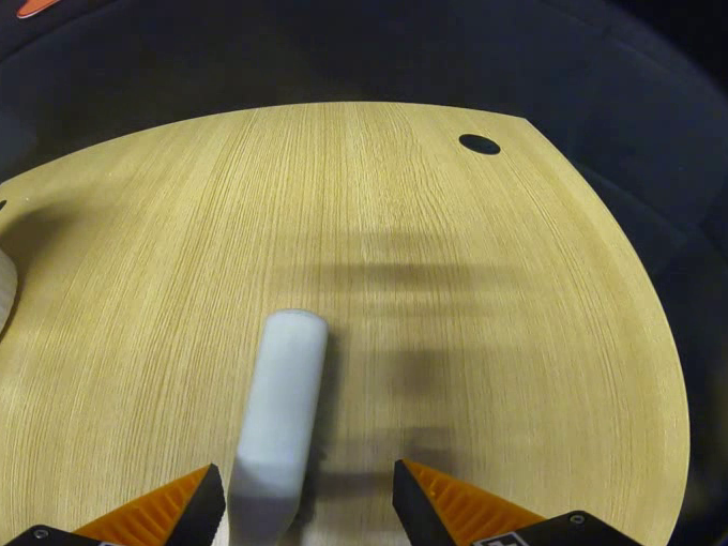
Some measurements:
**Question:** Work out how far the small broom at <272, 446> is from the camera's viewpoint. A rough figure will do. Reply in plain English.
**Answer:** 13 centimetres.

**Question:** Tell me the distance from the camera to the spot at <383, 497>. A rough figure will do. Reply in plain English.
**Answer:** I'd estimate 16 centimetres.

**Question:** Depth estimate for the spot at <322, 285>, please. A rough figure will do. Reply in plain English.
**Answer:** Roughly 24 centimetres from the viewpoint.

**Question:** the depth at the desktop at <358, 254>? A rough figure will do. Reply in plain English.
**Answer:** Maybe 26 centimetres.

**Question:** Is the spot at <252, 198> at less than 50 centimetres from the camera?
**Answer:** yes

